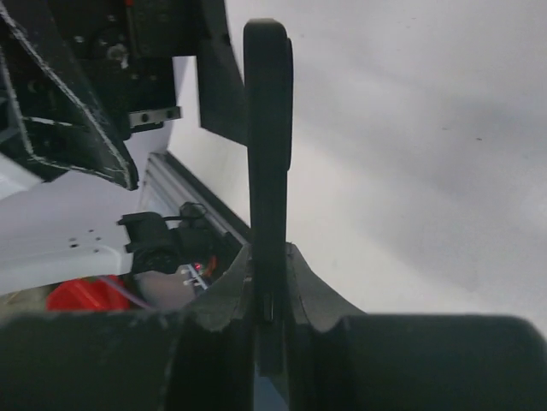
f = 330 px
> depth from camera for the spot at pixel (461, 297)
28.9 centimetres.
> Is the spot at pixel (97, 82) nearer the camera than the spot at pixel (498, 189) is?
Yep.
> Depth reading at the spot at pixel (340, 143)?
38.1 centimetres.
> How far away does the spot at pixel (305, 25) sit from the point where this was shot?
41.6 centimetres.
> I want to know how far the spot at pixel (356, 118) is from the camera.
36.4 centimetres.
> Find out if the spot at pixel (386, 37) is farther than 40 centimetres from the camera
Nope.
